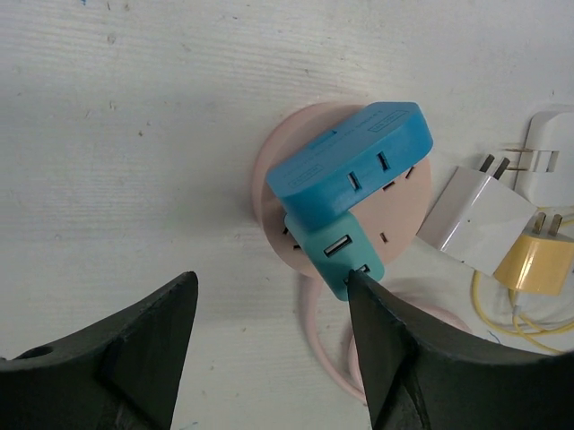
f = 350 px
Taking the teal plug @ column 334, row 249 as the reference, the round pink socket @ column 408, row 211 is farther away by 0.058m.
In terms of distance to the camera, between the spot at column 78, row 250 and the spot at column 355, row 284 the larger belongs to the spot at column 78, row 250.
The scene depth at the larger blue adapter @ column 355, row 156 is 0.122m.
Measured from the camera, the spot at column 475, row 19 is 0.204m away.
